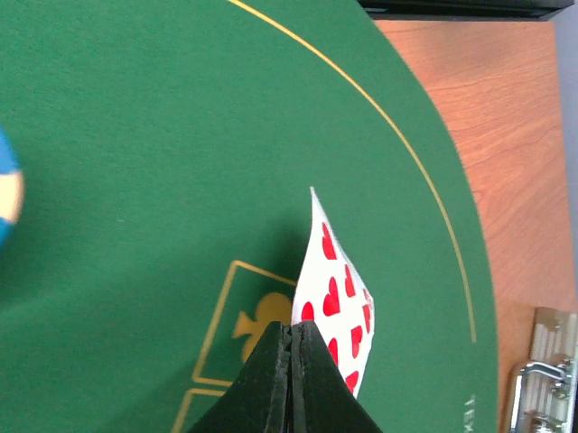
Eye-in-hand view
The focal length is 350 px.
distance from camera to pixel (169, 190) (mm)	113
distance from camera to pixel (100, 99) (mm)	100
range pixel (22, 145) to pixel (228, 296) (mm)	75
